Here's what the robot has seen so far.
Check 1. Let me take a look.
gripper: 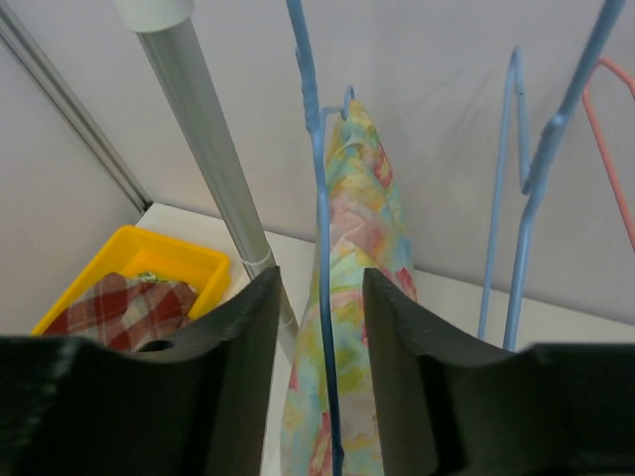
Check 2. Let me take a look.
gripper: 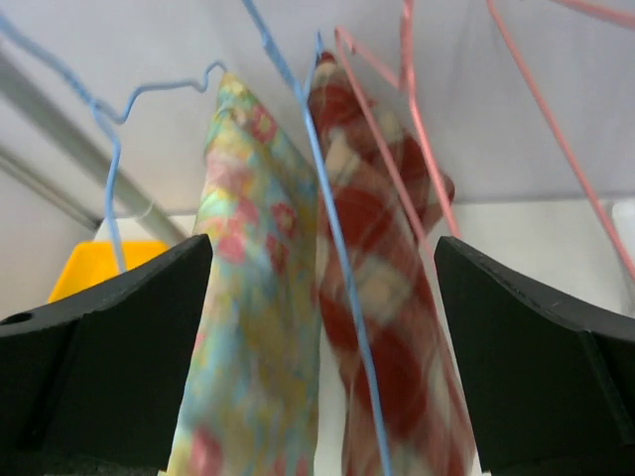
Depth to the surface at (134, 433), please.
3.6 inches.
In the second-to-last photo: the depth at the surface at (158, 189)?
32.3 inches.
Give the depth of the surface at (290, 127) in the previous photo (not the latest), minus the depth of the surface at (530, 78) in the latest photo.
3.8 inches.
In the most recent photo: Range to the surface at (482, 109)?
18.2 inches.
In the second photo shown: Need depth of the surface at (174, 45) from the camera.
17.7 inches.
